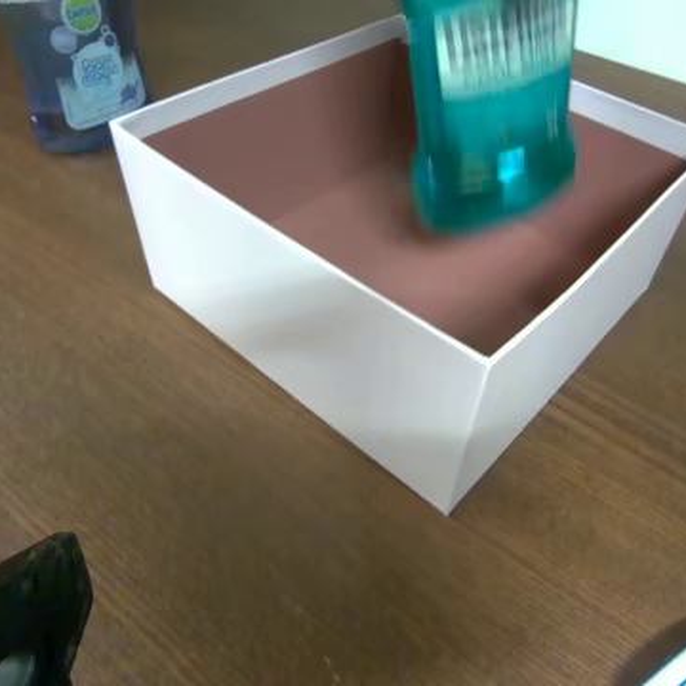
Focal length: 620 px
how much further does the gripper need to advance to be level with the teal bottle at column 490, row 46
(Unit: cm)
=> 18.7 centimetres
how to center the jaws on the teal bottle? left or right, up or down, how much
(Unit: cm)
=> 3.9 centimetres to the right, 7.6 centimetres up
